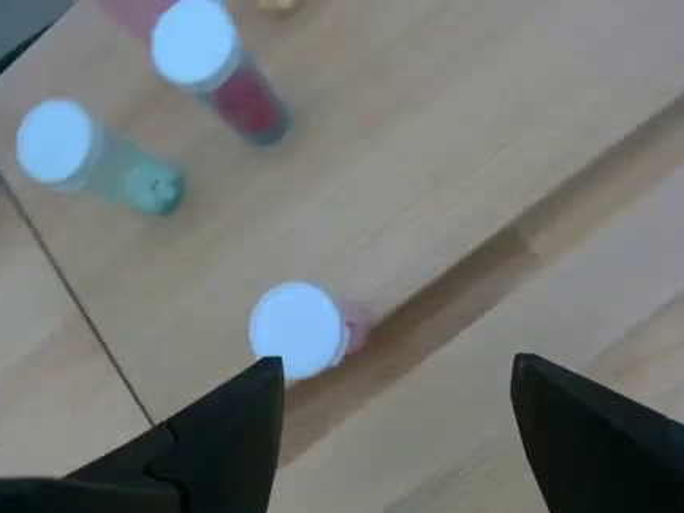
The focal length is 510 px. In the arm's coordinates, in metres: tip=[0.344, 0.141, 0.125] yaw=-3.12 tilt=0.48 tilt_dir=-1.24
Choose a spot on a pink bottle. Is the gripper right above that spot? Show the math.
Pink bottle: at (301, 331)
Spot straight below the gripper: (417, 359)
Error right in the image ~ -0.027 m
Error up in the image ~ 0.011 m
Image right, in the arm's axes = (cos(yaw), sin(yaw)) = (cos(-3.12), sin(-3.12)) = (-1.000, -0.022)
Image up, in the arm's axes = (-sin(yaw), cos(yaw)) = (0.022, -1.000)
Move = error right * image right + error up * image up = -0.027 * (-1.000, -0.022) + 0.011 * (0.022, -1.000) = (0.027, -0.010) m
New position = tip + move = (0.344, 0.141) + (0.027, -0.010) = (0.371, 0.131) m
Distance to move = sqrt(0.027**2 + (-0.010)**2) = 0.029 m
Lined up (within 0.02 m)? 0.029 >= 0.02, so no
